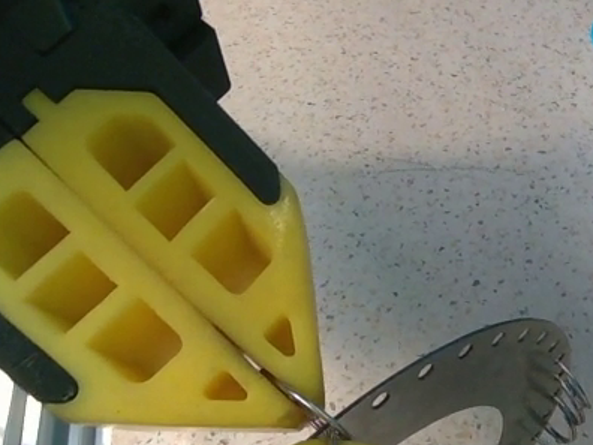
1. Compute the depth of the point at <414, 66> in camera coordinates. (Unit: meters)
roughly 0.409 meters
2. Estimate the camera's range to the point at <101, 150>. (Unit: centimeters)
roughly 9.5 centimeters
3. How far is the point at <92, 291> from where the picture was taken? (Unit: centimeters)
roughly 9.3 centimeters
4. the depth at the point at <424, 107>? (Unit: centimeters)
roughly 38.0 centimeters
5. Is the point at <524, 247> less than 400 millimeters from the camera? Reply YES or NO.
YES
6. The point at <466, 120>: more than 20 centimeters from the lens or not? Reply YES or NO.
YES
